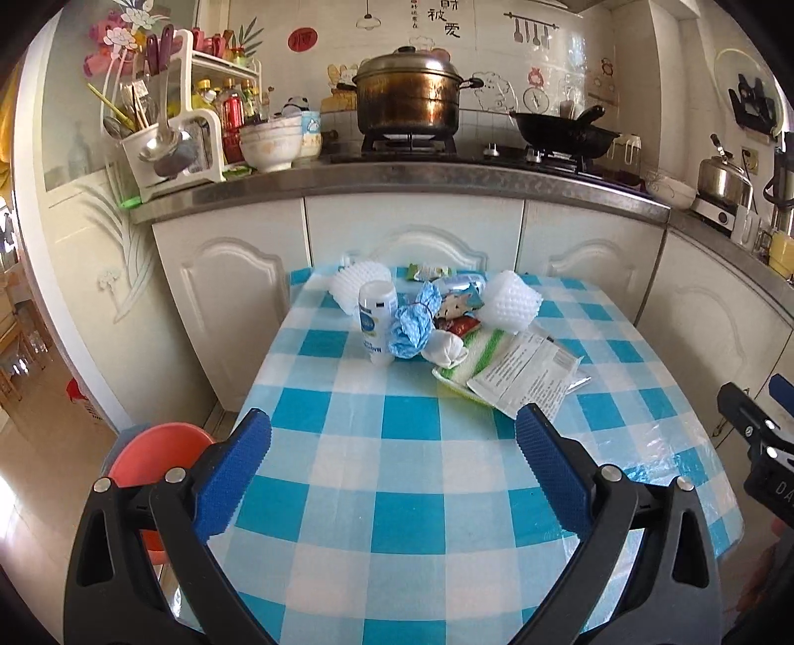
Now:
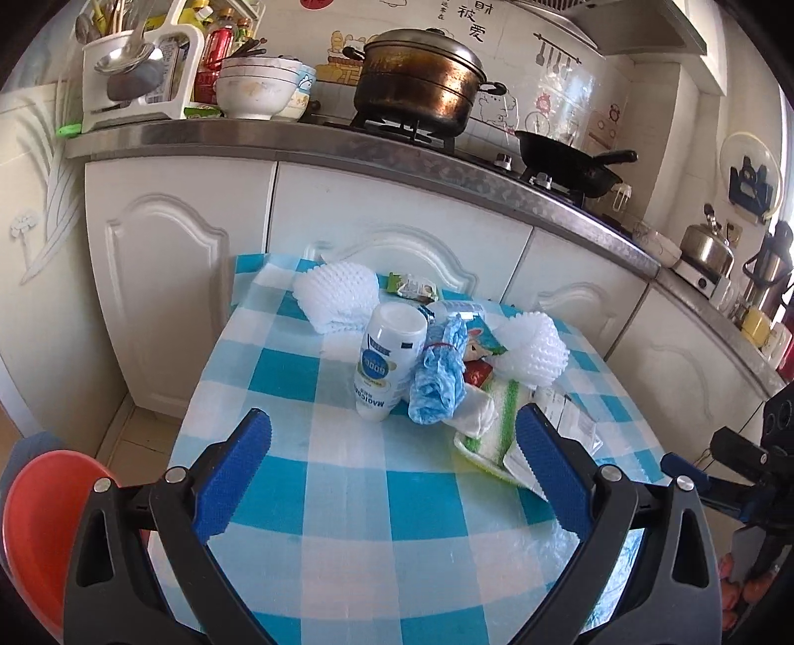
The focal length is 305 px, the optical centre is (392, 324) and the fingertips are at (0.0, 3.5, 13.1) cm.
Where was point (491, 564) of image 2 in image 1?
[457, 464]
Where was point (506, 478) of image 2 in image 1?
[476, 398]
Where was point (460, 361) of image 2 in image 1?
[424, 312]
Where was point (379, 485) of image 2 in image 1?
[378, 404]
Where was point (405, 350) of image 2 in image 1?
[380, 308]
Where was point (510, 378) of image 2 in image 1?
[495, 328]
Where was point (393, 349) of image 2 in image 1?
[372, 308]
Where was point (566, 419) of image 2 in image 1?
[540, 355]
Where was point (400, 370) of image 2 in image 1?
[383, 323]
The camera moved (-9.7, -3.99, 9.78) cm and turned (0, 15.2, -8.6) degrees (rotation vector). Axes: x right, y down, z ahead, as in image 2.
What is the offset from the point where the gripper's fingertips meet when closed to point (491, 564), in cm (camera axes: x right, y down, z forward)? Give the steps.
Match in image 1: (457, 464)
Lens distortion: too large to triangulate
Depth by eye: about 15.6 cm
Right of the camera: about 6.9 cm
Down from the camera: about 16.9 cm
From the fingertips = (right, down, depth) - fingertips = (6.9, 16.9, 15.6) - (0.0, 3.5, 13.1) = (6.9, 13.4, 2.5) cm
Between the fingers? no
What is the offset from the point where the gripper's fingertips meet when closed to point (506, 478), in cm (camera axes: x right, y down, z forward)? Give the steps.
Match in image 1: (476, 398)
Lens distortion: too large to triangulate
Depth by eye: about 20.6 cm
Right of the camera: about 9.0 cm
Down from the camera: about 12.2 cm
From the fingertips = (right, down, depth) - fingertips = (9.0, 12.2, 20.6) - (0.0, 3.5, 13.1) = (9.0, 8.7, 7.5) cm
Between the fingers? no
